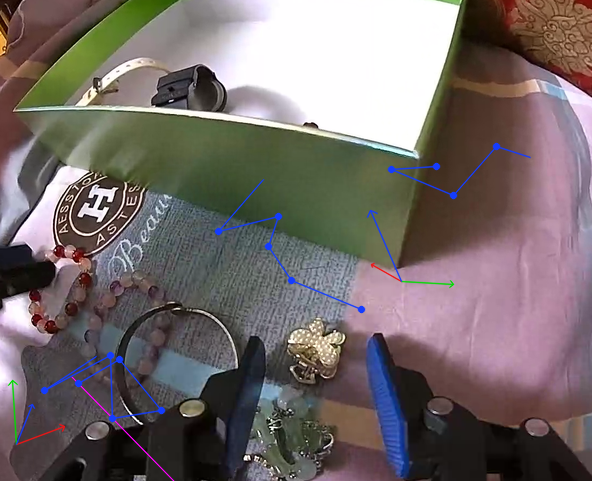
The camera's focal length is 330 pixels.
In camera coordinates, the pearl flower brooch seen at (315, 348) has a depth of 0.119m.
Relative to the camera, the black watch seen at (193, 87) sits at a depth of 0.152m.
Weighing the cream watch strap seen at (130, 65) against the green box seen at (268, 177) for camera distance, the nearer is the green box.
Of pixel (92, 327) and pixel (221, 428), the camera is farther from pixel (92, 327).
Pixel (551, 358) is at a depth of 0.098m.
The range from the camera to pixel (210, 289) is 0.150m.
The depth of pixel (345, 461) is 0.102m.
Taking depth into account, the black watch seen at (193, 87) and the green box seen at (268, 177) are 0.079m apart.
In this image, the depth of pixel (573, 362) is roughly 0.094m.
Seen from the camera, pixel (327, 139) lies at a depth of 0.084m.
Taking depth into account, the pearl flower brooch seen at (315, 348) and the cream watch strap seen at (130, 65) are 0.186m apart.
